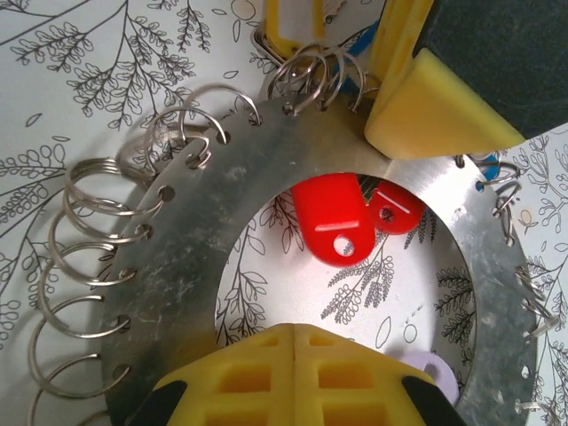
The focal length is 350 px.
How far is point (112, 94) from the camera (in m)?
0.099
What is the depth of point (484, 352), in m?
0.123
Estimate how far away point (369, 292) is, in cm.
11.7
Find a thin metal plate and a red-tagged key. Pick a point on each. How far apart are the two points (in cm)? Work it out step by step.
Thin metal plate: at (169, 301), depth ~ 8.9 cm
Red-tagged key: at (332, 210), depth ~ 10.0 cm
Offset across the image ~ 4.9 cm
Depth offset = 10.0 - 8.9 = 1.1 cm
Straight-line distance = sqrt(offset across the image**2 + depth offset**2) = sqrt(4.9**2 + 1.1**2) = 5.0 cm
